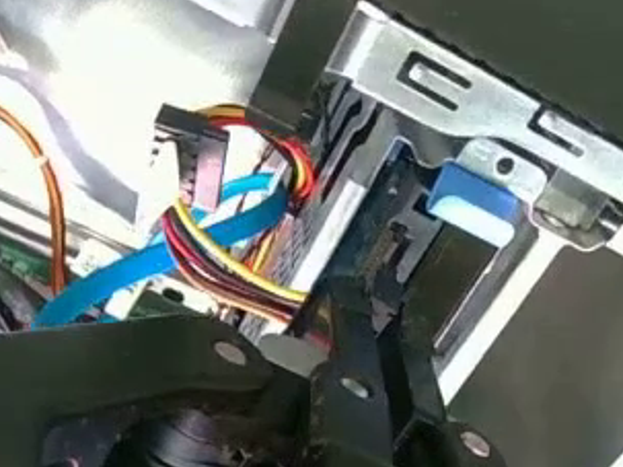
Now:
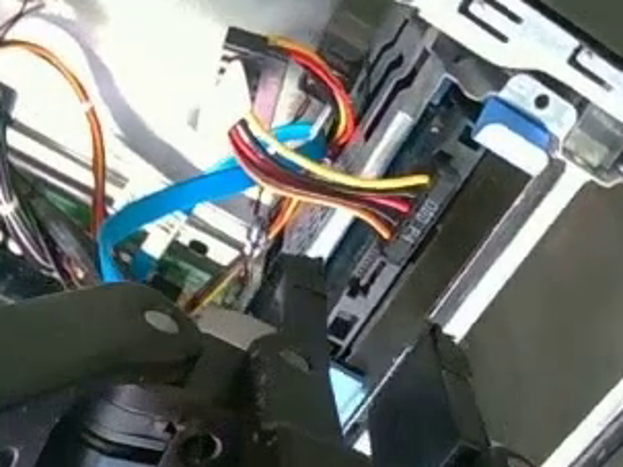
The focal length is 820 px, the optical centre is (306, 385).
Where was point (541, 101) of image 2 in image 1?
[504, 165]
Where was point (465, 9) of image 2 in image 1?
[405, 75]
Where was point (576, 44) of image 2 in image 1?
[536, 106]
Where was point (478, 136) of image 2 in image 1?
[433, 208]
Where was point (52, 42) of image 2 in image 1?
[0, 95]
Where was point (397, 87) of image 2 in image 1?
[354, 141]
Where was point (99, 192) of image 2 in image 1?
[58, 254]
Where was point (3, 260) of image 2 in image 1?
out of view
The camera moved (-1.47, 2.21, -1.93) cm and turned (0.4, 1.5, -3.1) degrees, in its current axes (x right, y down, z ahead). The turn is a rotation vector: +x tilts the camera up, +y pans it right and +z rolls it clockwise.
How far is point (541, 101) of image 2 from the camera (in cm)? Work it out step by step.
Same point in image 1: (504, 165)
Lens distortion: small
Without the rotation = (504, 165) rotated by (-0.4, -1.5, 3.1) degrees = (492, 183)
Disparity in y = 183 - 101 = 82 px
Pixels from centre = 183 - 385 = -202 px
Depth = (focal length * move down - pixels from centre * move ahead) / disparity = (820 * 2.21 - (-202) * (-1.93)) / 82 = (1812.2 - 389.86) / 82 = 1422.34 / 82 = 17.3 cm
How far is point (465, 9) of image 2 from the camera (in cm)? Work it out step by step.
Same point in image 1: (405, 75)
Lens distortion: small
Without the rotation = (405, 75) rotated by (-0.4, -1.5, 3.1) degrees = (399, 88)
Disparity in y = 88 - 9 = 79 px
Pixels from centre = 88 - 385 = -297 px
Depth = (focal length * move down - pixels from centre * move ahead) / disparity = (820 * 2.21 - (-297) * (-1.93)) / 79 = (1812.2 - 573.21) / 79 = 1238.99 / 79 = 15.7 cm
